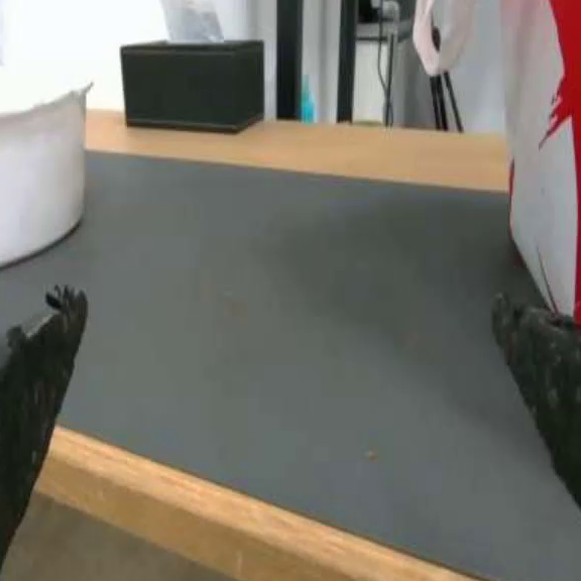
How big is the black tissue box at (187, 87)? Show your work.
Actual span ≈ 22.6 cm
Edges: (123, 88), (264, 86)
Span in pixels = sqrt((264 - 123)^2 + (88 - 86)^2) = 141 px
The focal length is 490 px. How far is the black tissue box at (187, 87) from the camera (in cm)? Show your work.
Distance = focal length * actual span / span in pixels = 490 * 22.6 / 141 = 78.5 cm
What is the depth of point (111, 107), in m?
0.967
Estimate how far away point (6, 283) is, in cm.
39.2
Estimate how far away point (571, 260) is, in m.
0.221
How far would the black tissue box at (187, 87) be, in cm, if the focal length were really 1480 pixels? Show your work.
Distance = focal length * actual span / span in pixels = 1480 * 22.6 / 141 = 237.2 cm
